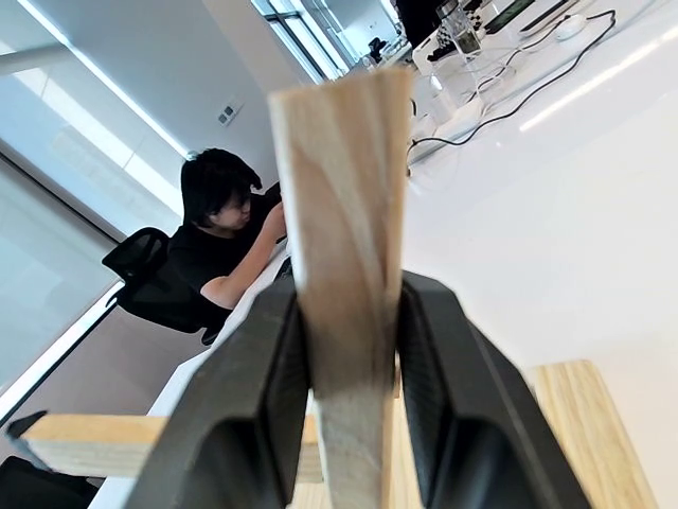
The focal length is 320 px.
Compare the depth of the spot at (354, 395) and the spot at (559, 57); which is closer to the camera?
the spot at (354, 395)
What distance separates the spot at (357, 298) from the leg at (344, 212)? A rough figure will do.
2 cm
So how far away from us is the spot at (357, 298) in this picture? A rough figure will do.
7 cm
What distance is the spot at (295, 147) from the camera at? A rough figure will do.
6 cm
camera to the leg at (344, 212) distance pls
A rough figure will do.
7 cm
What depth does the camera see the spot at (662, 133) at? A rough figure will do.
31 cm
